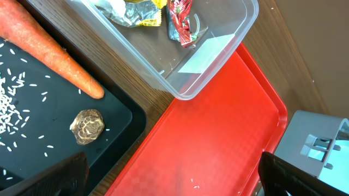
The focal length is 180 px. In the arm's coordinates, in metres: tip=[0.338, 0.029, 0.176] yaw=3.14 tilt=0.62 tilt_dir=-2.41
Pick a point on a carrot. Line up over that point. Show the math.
Carrot: at (52, 57)
Going straight down, the gripper lands at: (115, 114)
Gap right in the image ~ -0.072 m
Gap up in the image ~ 0.073 m
Image right, in the arm's axes = (cos(yaw), sin(yaw)) = (cos(3.14), sin(3.14)) = (-1.000, 0.002)
Image up, in the arm's axes = (-sin(yaw), cos(yaw)) = (-0.002, -1.000)
Move = gap right * image right + gap up * image up = -0.072 * (-1.000, 0.002) + 0.073 * (-0.002, -1.000) = (0.072, -0.073) m
Goal = tip + move = (0.338, 0.029) + (0.072, -0.073) = (0.410, -0.044) m
Distance to move = sqrt(0.072**2 + (-0.073)**2) = 0.103 m
Lined up to begin with (within 0.02 m)? 0.103 >= 0.02, so no
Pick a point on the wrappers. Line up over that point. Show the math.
Wrappers: at (182, 24)
Going straight down, the gripper lands at: (115, 114)
Gap right in the image ~ 0.105 m
Gap up in the image ~ 0.143 m
Image right, in the arm's axes = (cos(yaw), sin(yaw)) = (cos(3.14), sin(3.14)) = (-1.000, 0.002)
Image up, in the arm's axes = (-sin(yaw), cos(yaw)) = (-0.002, -1.000)
Move = gap right * image right + gap up * image up = 0.105 * (-1.000, 0.002) + 0.143 * (-0.002, -1.000) = (-0.105, -0.143) m
Goal = tip + move = (0.338, 0.029) + (-0.105, -0.143) = (0.233, -0.114) m
Distance to move = sqrt((-0.105)**2 + (-0.143)**2) = 0.177 m
Lined up to begin with (within 0.02 m)? 0.177 >= 0.02, so no
